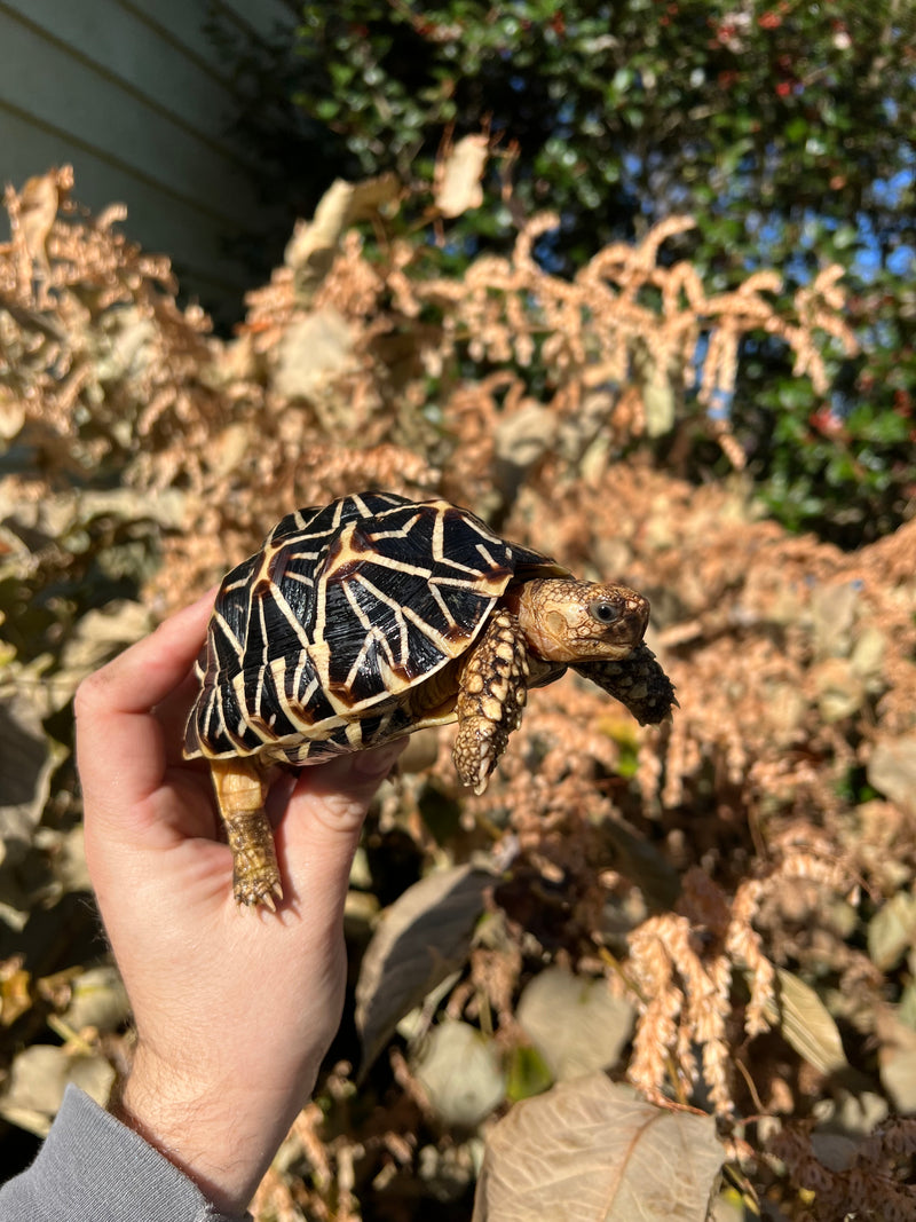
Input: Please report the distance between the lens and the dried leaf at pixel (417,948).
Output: 14 inches
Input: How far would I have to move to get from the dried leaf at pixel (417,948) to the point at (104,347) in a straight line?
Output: 12 inches
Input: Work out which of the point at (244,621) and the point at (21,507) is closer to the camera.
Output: The point at (244,621)
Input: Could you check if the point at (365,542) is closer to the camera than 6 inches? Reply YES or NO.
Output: NO
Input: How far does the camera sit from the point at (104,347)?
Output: 18 inches
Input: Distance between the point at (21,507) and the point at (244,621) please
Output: 6 inches
